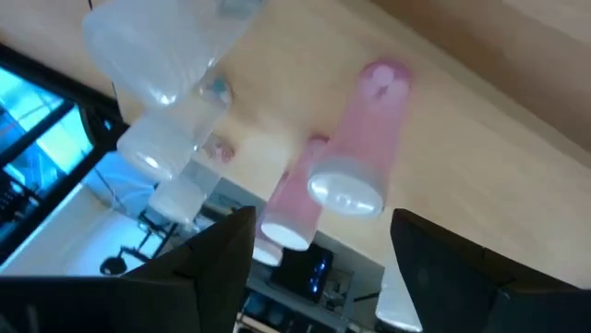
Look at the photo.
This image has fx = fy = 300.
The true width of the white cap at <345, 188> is 25 mm.
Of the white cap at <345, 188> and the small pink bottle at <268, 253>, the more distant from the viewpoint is the small pink bottle.
